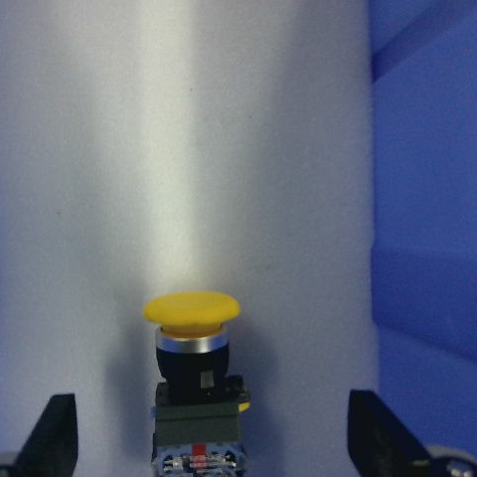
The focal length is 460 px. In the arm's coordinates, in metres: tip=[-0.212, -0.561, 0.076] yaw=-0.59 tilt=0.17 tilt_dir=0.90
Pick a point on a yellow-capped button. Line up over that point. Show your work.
Yellow-capped button: pixel (194, 374)
Where the gripper would land: (207, 393)
Offset right in the image ≈ -0.005 m
Offset up in the image ≈ 0.007 m
Image right, in the arm's axes = (cos(yaw), sin(yaw)) = (cos(-0.59), sin(-0.59)) = (0.831, -0.556)
Image up, in the arm's axes = (-sin(yaw), cos(yaw)) = (0.556, 0.831)
Move = offset right × image right + offset up × image up = -0.005 × (0.831, -0.556) + 0.007 × (0.556, 0.831) = (0.000, 0.009) m
Goal = tip + move = (-0.212, -0.561) + (0.000, 0.009) = (-0.212, -0.552) m
Distance to move = √(0.000² + 0.009²) = 0.009 m
Lined up before the move (within 0.02 m)? 0.009 < 0.02, so yes
